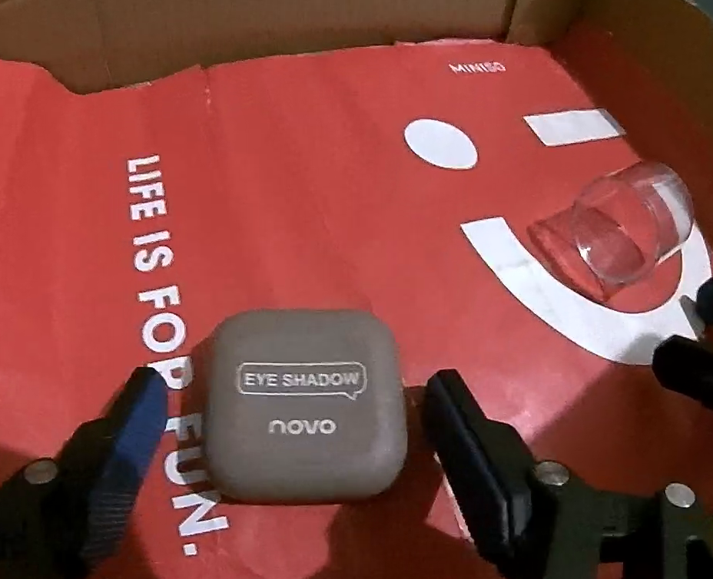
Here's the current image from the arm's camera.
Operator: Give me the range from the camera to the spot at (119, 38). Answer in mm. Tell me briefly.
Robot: The spot at (119, 38) lies at roughly 167 mm from the camera.
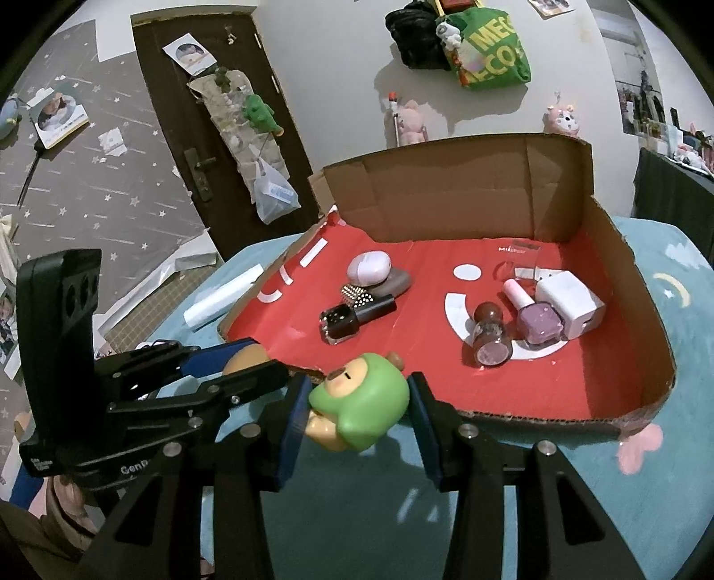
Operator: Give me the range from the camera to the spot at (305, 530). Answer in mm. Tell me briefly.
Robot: The spot at (305, 530) lies at roughly 135 mm from the camera.
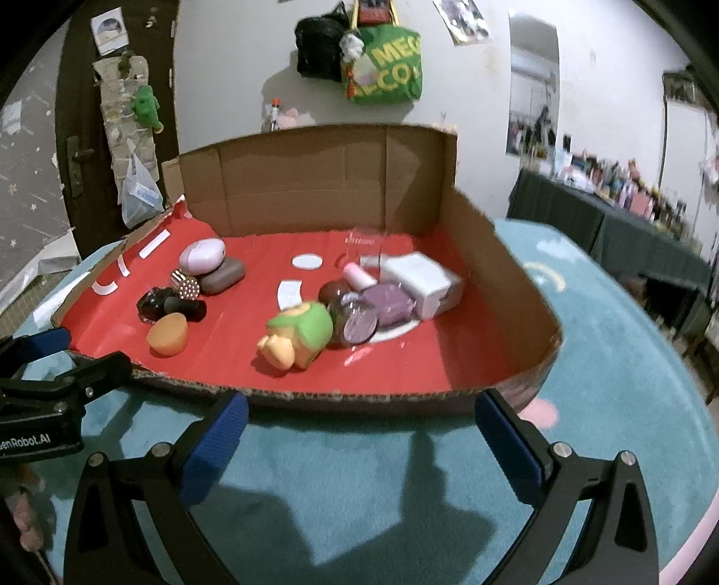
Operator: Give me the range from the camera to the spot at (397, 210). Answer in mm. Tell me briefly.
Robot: The spot at (397, 210) lies at roughly 318 mm from the camera.
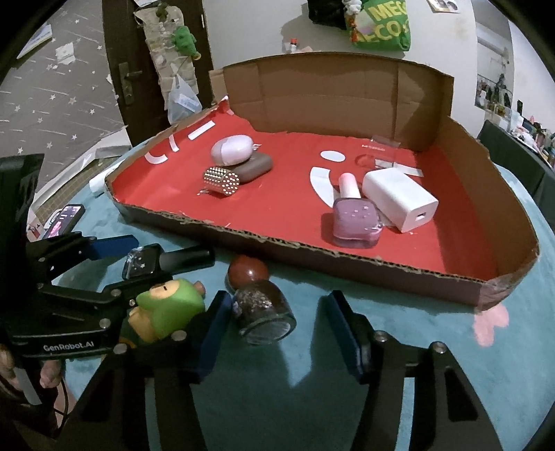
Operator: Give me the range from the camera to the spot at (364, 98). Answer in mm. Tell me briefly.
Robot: The spot at (364, 98) lies at roughly 236 mm from the camera.
